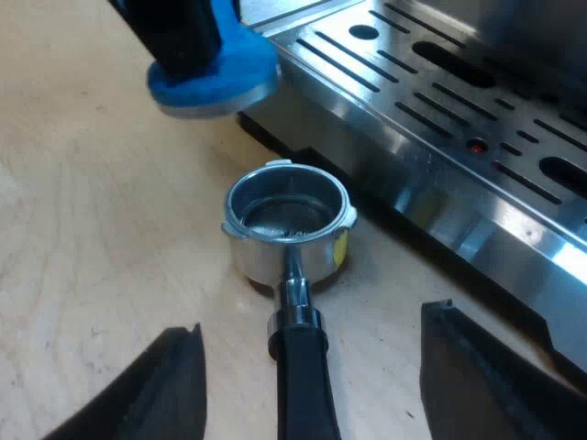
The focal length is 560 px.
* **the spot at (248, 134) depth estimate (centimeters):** 36.3
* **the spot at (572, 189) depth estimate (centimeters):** 26.7
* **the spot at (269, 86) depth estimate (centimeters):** 21.1
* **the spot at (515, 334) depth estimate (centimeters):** 27.0
